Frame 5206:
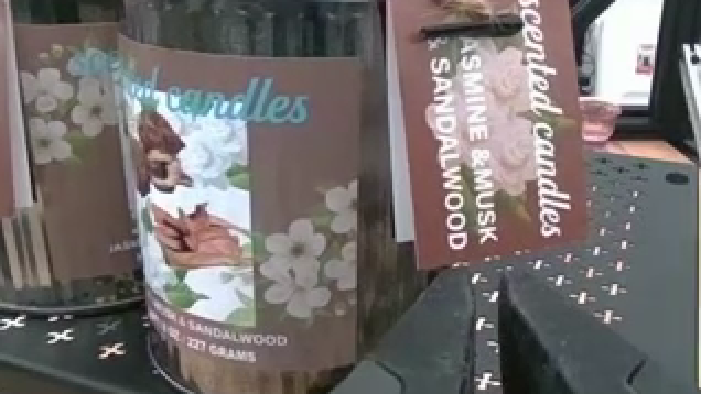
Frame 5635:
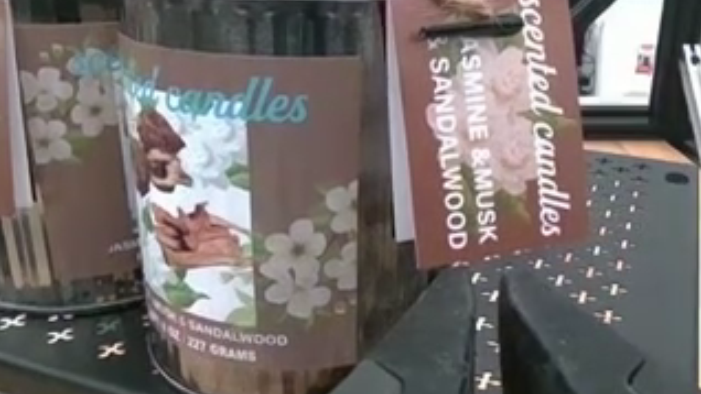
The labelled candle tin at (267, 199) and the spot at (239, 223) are 0.8 centimetres apart.
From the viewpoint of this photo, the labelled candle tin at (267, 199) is 13.8 centimetres away.
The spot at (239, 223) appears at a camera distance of 14.2 centimetres.
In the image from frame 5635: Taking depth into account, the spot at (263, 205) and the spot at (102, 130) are 7.3 centimetres apart.
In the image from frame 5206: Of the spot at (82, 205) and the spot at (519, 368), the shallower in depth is the spot at (519, 368).
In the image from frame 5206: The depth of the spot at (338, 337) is 15.1 centimetres.
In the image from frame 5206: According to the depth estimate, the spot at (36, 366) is 18.0 centimetres from the camera.
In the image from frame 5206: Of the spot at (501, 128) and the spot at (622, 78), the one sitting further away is the spot at (622, 78).
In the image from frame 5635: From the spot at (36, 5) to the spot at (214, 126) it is 6.9 centimetres.
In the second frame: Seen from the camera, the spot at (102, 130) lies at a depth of 19.1 centimetres.
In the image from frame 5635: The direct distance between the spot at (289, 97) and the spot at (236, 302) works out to 4.5 centimetres.
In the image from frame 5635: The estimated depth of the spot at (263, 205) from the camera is 13.9 centimetres.
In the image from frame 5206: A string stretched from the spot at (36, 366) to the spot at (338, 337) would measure 7.9 centimetres.
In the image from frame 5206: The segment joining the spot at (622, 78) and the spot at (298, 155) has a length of 79.1 centimetres.
